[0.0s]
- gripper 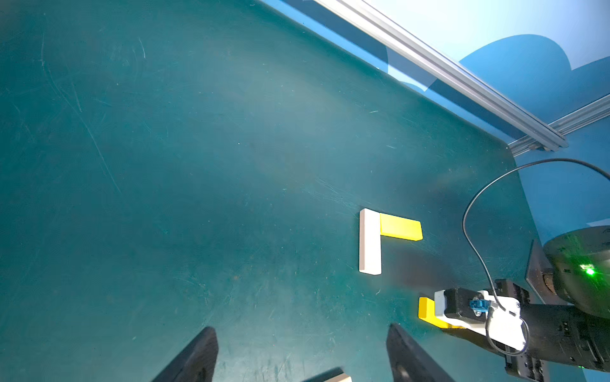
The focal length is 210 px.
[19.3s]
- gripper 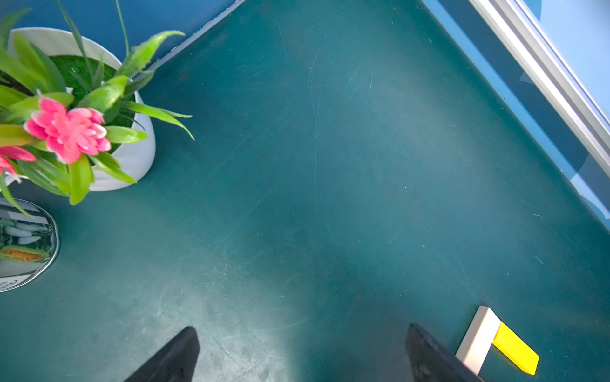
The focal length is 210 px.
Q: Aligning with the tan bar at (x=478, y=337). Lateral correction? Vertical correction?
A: Right: 235 mm, then down: 195 mm.
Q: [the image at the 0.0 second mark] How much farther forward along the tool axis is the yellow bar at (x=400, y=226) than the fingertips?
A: About 213 mm.
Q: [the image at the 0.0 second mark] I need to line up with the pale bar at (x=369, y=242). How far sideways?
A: Right: 92 mm.
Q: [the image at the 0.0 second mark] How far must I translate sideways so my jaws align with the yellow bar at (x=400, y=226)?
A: Right: 152 mm.
